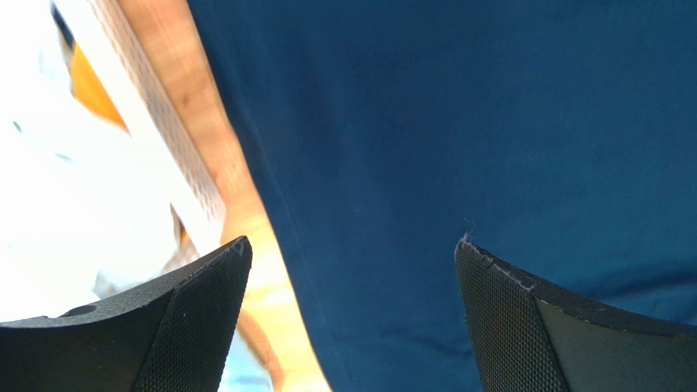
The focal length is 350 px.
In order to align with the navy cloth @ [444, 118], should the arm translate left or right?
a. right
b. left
a. right

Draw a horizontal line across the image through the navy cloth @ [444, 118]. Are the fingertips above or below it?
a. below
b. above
a. below

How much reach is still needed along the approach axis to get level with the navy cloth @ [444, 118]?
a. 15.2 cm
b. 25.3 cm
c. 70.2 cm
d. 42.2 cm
a. 15.2 cm

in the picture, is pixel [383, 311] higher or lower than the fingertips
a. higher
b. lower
b. lower

